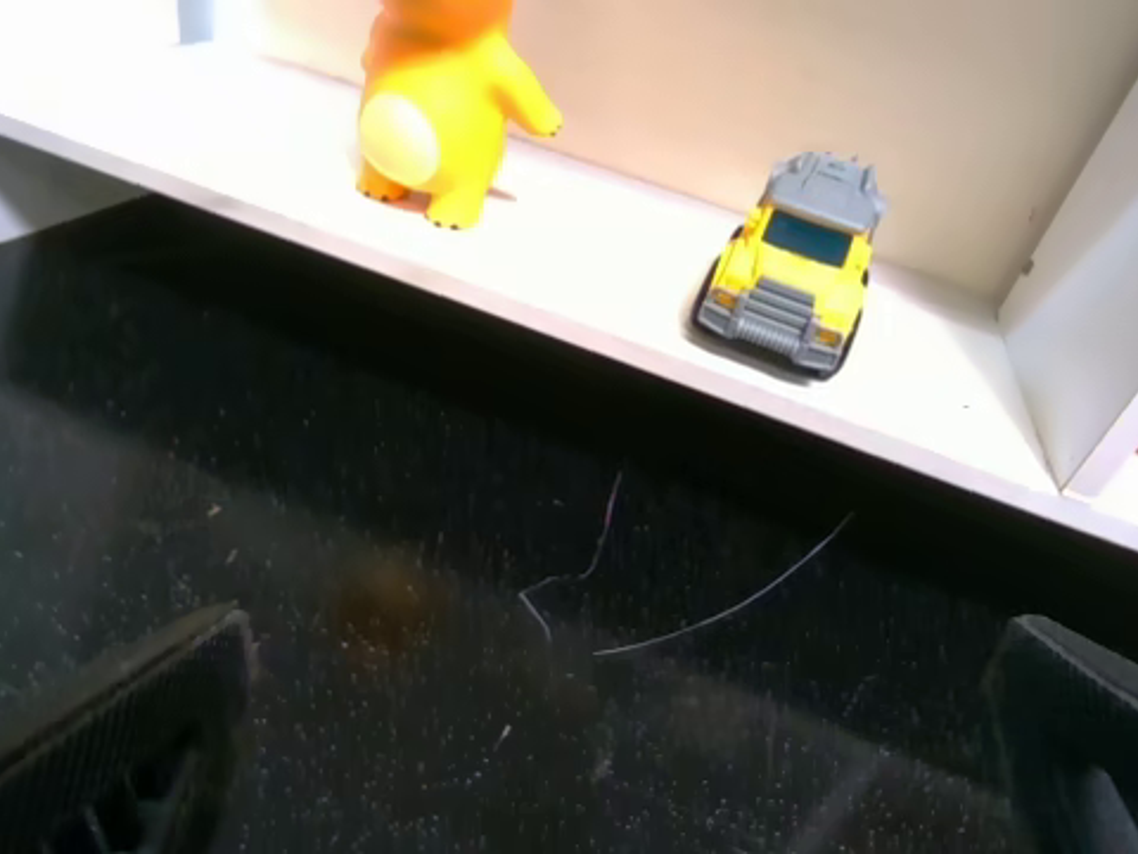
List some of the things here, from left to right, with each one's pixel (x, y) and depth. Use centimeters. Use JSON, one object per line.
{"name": "orange toy figure", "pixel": [444, 81], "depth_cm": 31.5}
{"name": "yellow toy truck", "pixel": [790, 283], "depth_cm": 29.0}

